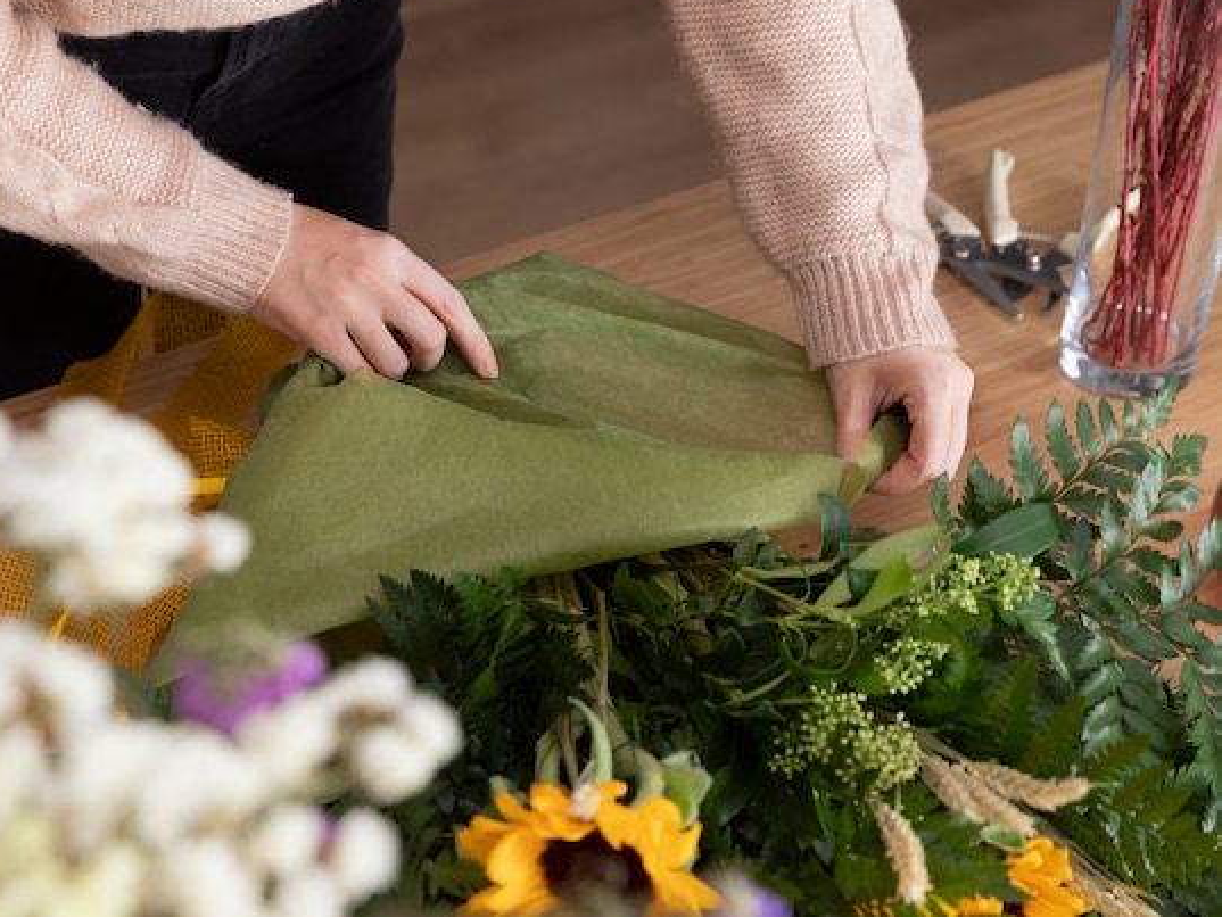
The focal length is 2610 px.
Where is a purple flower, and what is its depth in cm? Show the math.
Location: (246, 688)
Endpoints: (174, 708), (326, 663)
Size in the image = sqrt((326 - 174)^2 + (708 - 663)^2) = 159 px
Physical size: about 5.6 cm
Depth = focal length * physical size / size in the image = 2610 * 5.6 / 159 = 91.9 cm
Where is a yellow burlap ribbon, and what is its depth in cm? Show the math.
Location: (183, 426)
Endpoints: (60, 626), (237, 317)
Size in the image = sqrt((237 - 60)^2 + (626 - 317)^2) = 356 px
Physical size: about 23.8 cm
Depth = focal length * physical size / size in the image = 2610 * 23.8 / 356 = 174.5 cm
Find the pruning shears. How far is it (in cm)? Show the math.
Location: (997, 244)
Endpoints: (931, 192), (1052, 306)
Size in the image = sqrt((1052 - 931)^2 + (306 - 192)^2) = 166 px
Physical size: about 12.4 cm
Depth = focal length * physical size / size in the image = 2610 * 12.4 / 166 = 195.0 cm
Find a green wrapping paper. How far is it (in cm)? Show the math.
Location: (526, 453)
Endpoints: (226, 508), (902, 426)
Size in the image = sqrt((902 - 226)^2 + (508 - 426)^2) = 681 px
Physical size: about 39.8 cm
Depth = focal length * physical size / size in the image = 2610 * 39.8 / 681 = 152.5 cm
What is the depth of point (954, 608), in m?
1.393
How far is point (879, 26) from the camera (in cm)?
176.6
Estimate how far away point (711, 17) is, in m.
1.767
